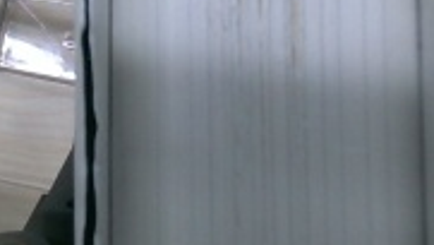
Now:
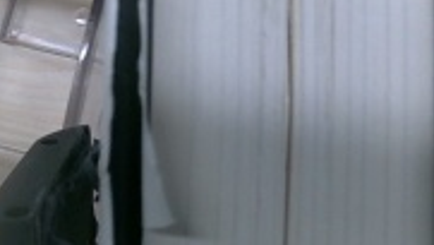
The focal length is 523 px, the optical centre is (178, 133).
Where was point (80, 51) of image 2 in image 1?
[71, 76]
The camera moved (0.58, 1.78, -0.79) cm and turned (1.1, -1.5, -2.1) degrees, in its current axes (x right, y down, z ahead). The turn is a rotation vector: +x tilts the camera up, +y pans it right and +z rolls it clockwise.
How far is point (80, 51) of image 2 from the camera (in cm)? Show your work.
Match in image 1: (71, 76)
Lens distortion: small
With the camera's turn undone = (71, 76) rotated by (-1.1, 1.5, 2.1) degrees = (87, 83)
Parallax in y = 83 - 51 = 32 px
Pixels from centre = 83 - 133 = -50 px
Depth = (focal length * move down - pixels from centre * move ahead) / parallax = (523 * 1.78 - (-50) * (-0.79)) / 32 = (930.94 - 39.5) / 32 = 891.44 / 32 = 27.9 cm
